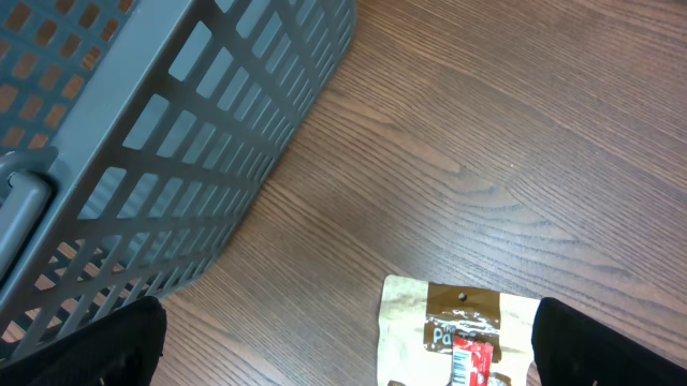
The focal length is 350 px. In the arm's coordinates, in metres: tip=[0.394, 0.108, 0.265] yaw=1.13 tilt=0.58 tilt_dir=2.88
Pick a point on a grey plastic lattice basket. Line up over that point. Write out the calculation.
Grey plastic lattice basket: pixel (179, 80)
Going straight down, the gripper lands at: (372, 254)
Offset right in the picture ≈ -0.077 m
Offset up in the picture ≈ 0.088 m
Picture right, in the arm's axes = (cos(yaw), sin(yaw)) = (cos(1.13), sin(1.13)) = (0.427, 0.904)
Picture up, in the arm's axes = (-sin(yaw), cos(yaw)) = (-0.904, 0.427)
Move = offset right · picture right + offset up · picture up = -0.077 · (0.427, 0.904) + 0.088 · (-0.904, 0.427) = (-0.112, -0.032) m
New position = tip + move = (0.394, 0.108) + (-0.112, -0.032) = (0.282, 0.076) m
Distance to move = √((-0.112)² + (-0.032)²) = 0.116 m
Already lined up (within 0.02 m)? 0.116 ≥ 0.02, so no
